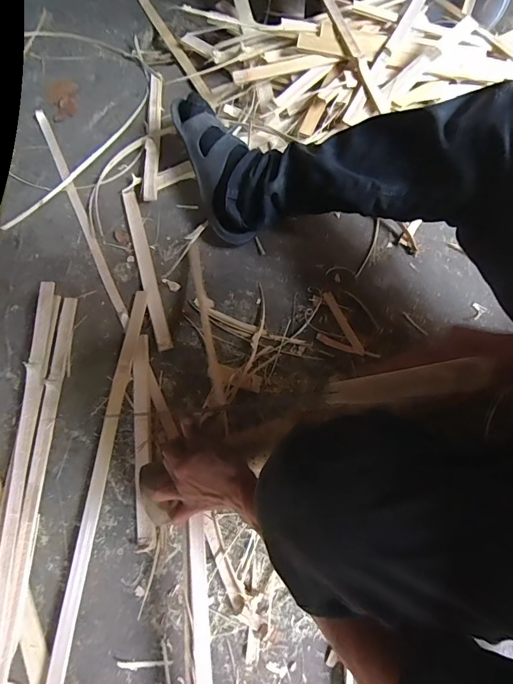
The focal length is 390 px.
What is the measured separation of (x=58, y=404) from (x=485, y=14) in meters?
1.033

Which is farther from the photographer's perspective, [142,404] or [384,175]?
[142,404]

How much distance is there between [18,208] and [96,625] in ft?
2.149

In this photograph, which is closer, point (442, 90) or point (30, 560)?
point (30, 560)

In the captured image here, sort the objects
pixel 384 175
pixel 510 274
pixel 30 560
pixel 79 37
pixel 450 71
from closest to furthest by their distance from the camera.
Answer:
1. pixel 510 274
2. pixel 384 175
3. pixel 30 560
4. pixel 450 71
5. pixel 79 37

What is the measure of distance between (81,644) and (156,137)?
0.766m

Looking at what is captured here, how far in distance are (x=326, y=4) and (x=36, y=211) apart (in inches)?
23.39

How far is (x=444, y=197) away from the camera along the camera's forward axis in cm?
43.4

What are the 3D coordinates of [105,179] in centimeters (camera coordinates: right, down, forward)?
(-26.6, -28.8, 68.5)

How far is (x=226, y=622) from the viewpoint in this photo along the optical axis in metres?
0.485

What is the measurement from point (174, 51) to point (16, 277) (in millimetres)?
535

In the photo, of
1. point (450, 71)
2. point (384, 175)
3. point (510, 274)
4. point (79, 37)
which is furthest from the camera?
point (79, 37)

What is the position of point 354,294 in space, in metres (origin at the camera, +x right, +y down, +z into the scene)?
(0.152, -0.074, 0.604)

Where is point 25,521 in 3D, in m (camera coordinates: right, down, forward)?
(-0.309, 0.241, 0.519)

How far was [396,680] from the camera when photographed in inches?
8.98

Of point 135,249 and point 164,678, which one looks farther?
point 135,249

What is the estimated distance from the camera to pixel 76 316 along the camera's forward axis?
2.010 ft

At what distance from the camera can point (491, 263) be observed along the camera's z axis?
0.437m

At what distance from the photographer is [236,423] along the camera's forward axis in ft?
1.791

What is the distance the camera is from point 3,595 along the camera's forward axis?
483 mm

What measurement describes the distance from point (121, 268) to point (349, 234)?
37.7 centimetres

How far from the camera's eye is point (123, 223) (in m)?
0.662

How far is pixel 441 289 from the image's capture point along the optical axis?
23.54 inches
